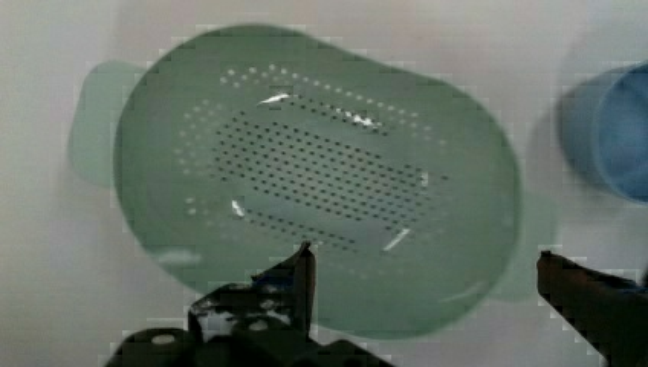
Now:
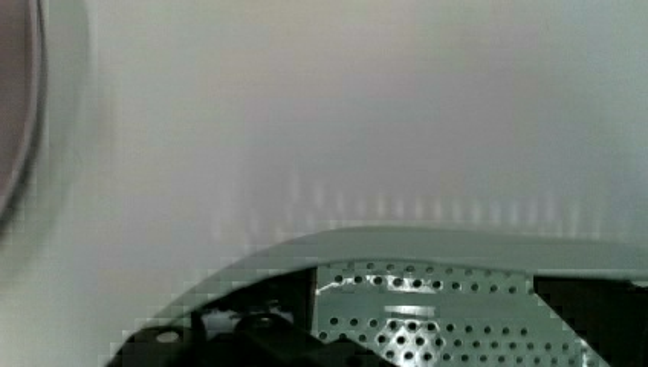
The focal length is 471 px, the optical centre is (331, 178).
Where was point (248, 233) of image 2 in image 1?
out of view
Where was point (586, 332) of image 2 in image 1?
on the gripper
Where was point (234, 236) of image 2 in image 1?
out of view
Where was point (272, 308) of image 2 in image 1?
on the gripper
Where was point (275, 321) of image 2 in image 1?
on the gripper
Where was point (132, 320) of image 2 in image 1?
out of view
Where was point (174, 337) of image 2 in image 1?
on the gripper
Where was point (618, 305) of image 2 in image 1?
on the gripper
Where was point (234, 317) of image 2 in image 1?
on the gripper
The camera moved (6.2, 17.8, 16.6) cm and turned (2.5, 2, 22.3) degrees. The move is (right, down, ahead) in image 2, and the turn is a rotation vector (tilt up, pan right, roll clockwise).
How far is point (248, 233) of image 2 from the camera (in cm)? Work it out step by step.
Same point in image 1: out of view, so can't triangulate
Depth ≈ 19.6 cm
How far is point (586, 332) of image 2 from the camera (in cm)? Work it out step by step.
Same point in image 1: it moves with the camera, so can't triangulate
Depth ≈ 13.9 cm
